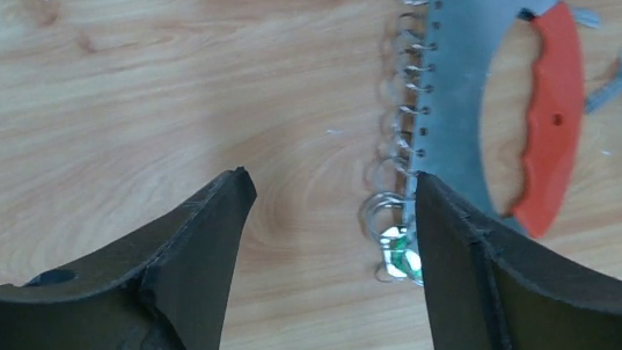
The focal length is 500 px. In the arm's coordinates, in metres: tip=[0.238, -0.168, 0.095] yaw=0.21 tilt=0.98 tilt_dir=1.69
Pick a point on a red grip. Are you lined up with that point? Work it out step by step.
Red grip: pixel (556, 97)
Going straight down, the gripper lands at: (302, 174)
Gap right in the image: about 0.126 m
Gap up in the image: about 0.039 m
Image right, in the arm's axes = (cos(yaw), sin(yaw)) = (cos(0.21), sin(0.21)) = (0.978, 0.208)
Image up, in the arm's axes = (-sin(yaw), cos(yaw)) = (-0.208, 0.978)
Move = gap right * image right + gap up * image up = 0.126 * (0.978, 0.208) + 0.039 * (-0.208, 0.978) = (0.115, 0.064) m
New position = tip + move = (0.238, -0.168) + (0.115, 0.064) = (0.353, -0.104) m
Length of the move = sqrt(0.115^2 + 0.064^2) = 0.132 m
Lined up (within 0.02 m)? 0.132 >= 0.02, so no
